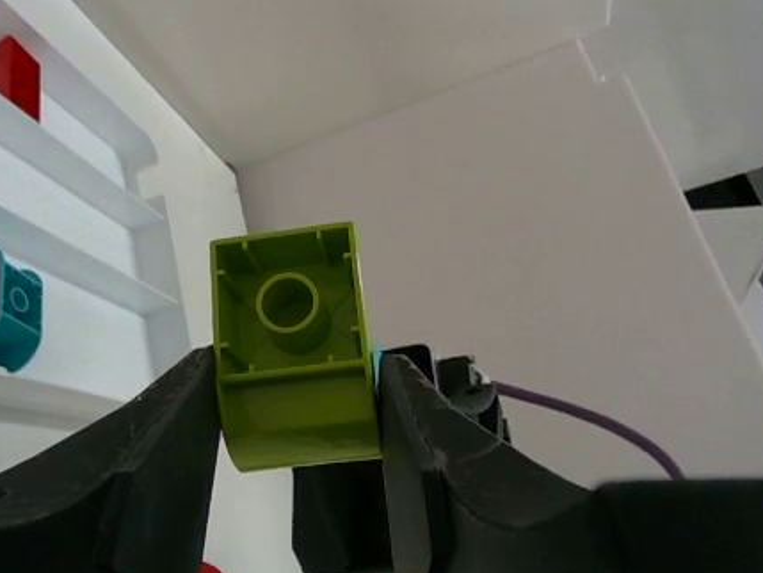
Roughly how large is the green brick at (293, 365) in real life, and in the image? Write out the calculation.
True size ≈ 4.9 cm
Endpoints: (279, 233), (304, 465)
Size in the image = √((304 − 279)² + (465 − 233)²) = 233 px
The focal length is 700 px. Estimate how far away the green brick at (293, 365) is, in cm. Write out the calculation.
Depth = focal length × true size ÷ size in the image = 700 × 4.9 ÷ 233 = 14.7 cm
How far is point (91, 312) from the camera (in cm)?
49.8
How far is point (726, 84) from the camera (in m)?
1.105
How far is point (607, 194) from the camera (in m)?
0.867
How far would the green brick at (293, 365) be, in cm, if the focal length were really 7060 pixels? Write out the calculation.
Depth = focal length × true size ÷ size in the image = 7060 × 4.9 ÷ 233 = 148.5 cm
